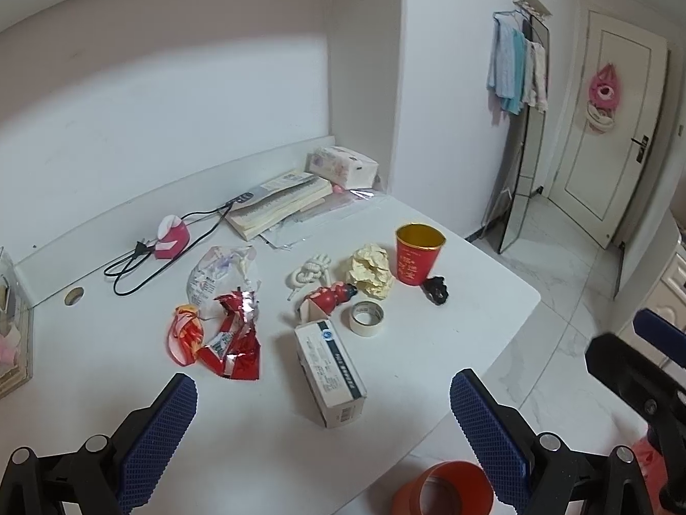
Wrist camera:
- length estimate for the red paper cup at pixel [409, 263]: 93 millimeters.
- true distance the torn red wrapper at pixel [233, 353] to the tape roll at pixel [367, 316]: 186 millimeters.
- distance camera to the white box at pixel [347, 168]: 597 millimeters.
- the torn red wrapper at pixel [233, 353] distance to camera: 372 millimeters.
